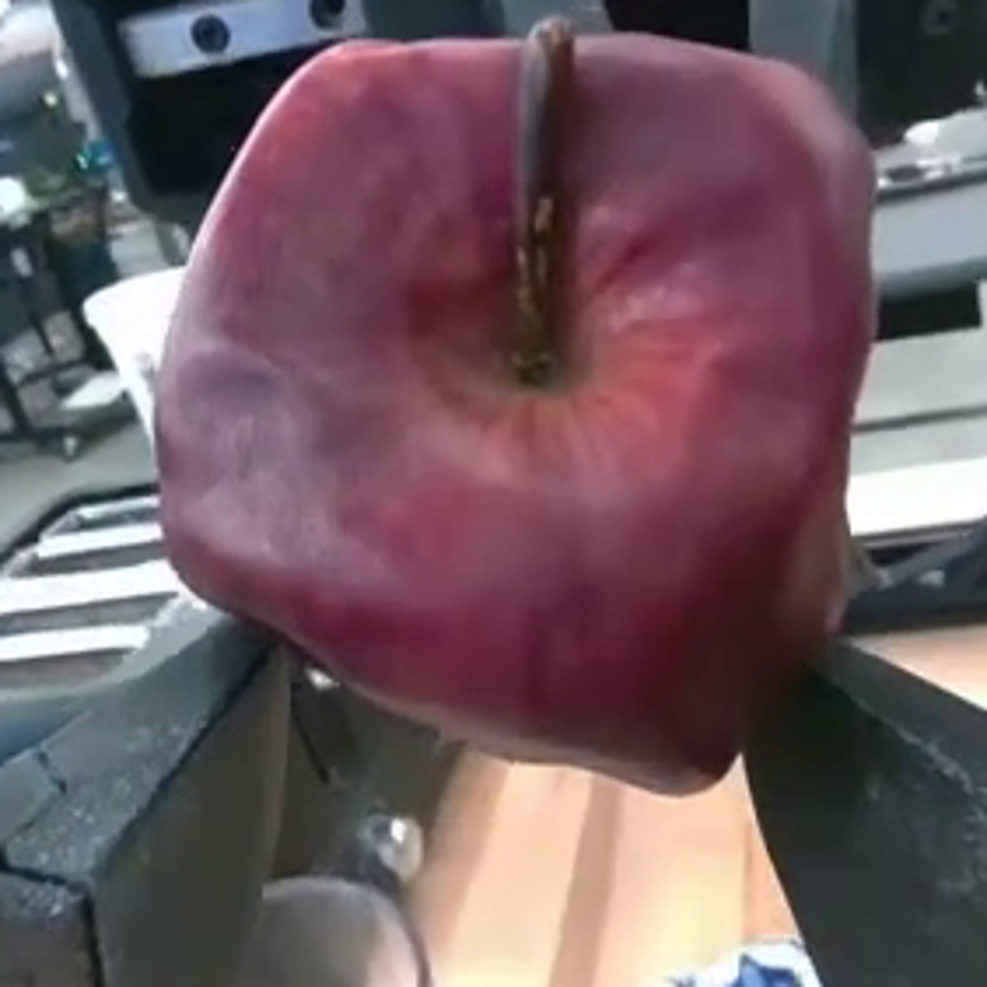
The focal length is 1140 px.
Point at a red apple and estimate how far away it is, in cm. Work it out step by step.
Position in the image: (505, 390)
Endpoints: (164, 360), (849, 436)
Apparent span = √((849 − 164)² + (436 − 360)²) = 689 px
True span ≈ 5.4 cm
Distance from the camera = focal length × true span ÷ apparent span = 1140 × 5.4 ÷ 689 = 8.9 cm
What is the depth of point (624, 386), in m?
0.086
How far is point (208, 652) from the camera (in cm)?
9.3
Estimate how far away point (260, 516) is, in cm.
9.0
